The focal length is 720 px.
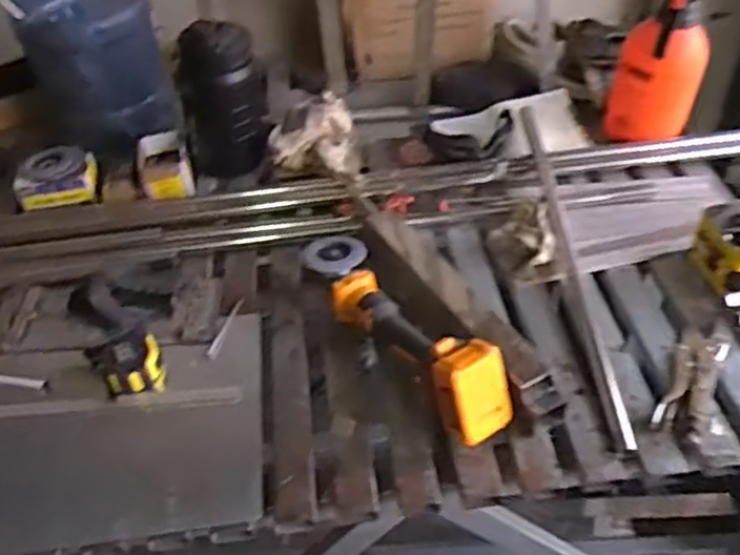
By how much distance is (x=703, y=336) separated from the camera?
1.01m

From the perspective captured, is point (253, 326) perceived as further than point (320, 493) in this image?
Yes

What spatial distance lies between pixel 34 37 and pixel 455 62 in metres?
0.84

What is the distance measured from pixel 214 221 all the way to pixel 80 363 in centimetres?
34.8

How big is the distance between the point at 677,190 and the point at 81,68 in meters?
1.09

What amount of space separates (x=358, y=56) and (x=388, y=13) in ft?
0.41

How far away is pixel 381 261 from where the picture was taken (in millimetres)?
1117

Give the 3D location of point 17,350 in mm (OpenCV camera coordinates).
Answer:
(-540, 112, 1097)

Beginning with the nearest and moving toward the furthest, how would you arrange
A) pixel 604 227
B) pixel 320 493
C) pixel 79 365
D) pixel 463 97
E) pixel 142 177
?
pixel 320 493 < pixel 79 365 < pixel 604 227 < pixel 142 177 < pixel 463 97

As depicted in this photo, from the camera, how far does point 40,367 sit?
1040mm

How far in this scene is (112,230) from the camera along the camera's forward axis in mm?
1229

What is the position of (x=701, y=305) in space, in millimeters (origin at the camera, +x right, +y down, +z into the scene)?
(482, 40, 1042)

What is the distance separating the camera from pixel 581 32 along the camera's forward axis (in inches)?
59.51

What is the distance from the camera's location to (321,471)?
3.043 ft

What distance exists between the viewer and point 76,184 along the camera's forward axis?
4.135 feet

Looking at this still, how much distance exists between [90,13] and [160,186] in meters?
0.33

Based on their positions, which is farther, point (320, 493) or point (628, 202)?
point (628, 202)

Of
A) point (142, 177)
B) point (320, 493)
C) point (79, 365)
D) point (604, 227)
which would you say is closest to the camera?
point (320, 493)

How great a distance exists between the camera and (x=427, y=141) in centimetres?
131.9

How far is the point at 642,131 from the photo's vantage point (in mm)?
1349

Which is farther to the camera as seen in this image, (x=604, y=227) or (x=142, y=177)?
(x=142, y=177)

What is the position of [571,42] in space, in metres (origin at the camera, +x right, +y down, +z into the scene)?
(0.422, -0.493, 1.496)

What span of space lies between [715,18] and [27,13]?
57.75 inches
